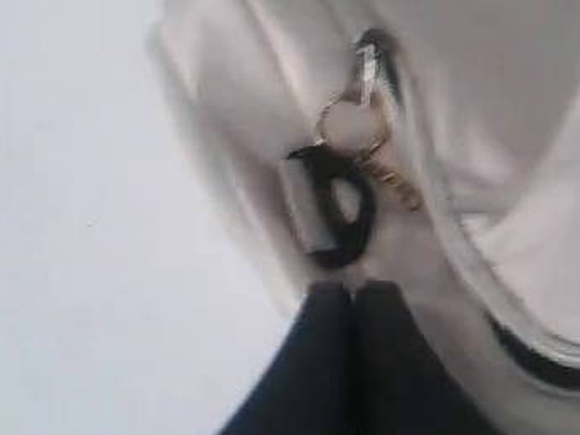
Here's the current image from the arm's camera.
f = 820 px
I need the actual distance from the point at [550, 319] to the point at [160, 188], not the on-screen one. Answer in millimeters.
about 297 mm
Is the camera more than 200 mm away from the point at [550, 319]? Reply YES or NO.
YES
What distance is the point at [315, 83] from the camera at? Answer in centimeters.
about 31.2 cm
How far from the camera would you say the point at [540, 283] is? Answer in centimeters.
about 28.9 cm
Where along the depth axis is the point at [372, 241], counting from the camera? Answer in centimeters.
about 30.6 cm
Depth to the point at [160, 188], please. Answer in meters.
about 0.522 m
